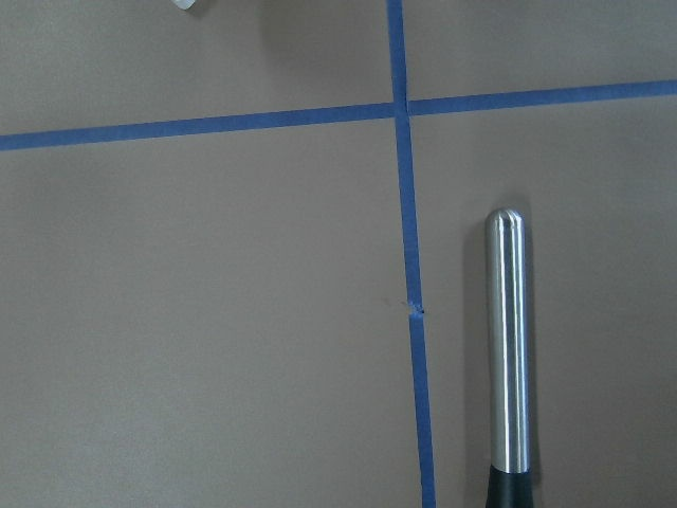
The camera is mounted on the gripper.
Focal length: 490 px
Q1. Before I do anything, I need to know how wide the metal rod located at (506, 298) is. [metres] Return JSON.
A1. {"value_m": 0.023}

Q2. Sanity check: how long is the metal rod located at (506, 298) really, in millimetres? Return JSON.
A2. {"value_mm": 176}

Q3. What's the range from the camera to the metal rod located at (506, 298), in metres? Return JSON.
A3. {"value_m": 0.324}

